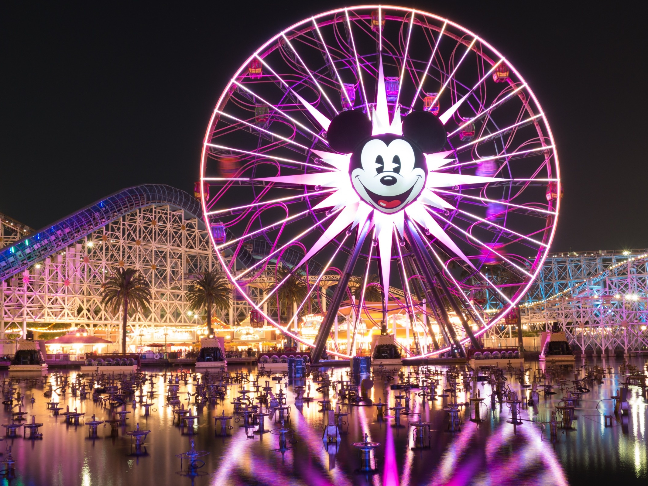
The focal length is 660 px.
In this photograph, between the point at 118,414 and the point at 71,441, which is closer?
the point at 71,441

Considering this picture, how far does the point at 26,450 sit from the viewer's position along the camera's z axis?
53.4 feet

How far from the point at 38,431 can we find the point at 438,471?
12.1 m

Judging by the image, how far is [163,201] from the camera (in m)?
68.3

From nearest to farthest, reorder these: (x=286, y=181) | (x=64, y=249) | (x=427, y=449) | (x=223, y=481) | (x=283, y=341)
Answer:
(x=223, y=481)
(x=427, y=449)
(x=286, y=181)
(x=64, y=249)
(x=283, y=341)

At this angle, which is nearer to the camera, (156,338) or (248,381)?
(248,381)

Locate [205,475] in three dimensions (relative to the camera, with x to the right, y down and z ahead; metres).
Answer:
(-2.35, 4.62, 13.17)

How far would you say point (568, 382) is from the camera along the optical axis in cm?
3145

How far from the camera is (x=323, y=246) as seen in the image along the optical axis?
2896 centimetres

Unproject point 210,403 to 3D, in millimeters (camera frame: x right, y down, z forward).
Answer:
(-4255, 6003, 24836)

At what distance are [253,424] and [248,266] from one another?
55196mm

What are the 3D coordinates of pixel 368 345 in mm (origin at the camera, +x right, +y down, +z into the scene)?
(4231, 9763, 62953)

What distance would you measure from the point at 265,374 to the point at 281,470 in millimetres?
26966

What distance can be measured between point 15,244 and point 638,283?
59775 mm

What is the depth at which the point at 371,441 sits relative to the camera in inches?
625

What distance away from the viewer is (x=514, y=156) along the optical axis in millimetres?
31064

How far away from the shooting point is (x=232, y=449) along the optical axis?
1587cm

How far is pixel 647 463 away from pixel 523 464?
2.57 m

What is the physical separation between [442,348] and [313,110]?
12.8m

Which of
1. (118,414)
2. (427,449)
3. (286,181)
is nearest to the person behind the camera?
(427,449)

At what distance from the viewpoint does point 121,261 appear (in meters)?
66.6

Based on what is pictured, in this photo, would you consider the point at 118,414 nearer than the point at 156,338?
Yes

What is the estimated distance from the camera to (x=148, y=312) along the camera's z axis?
71864mm
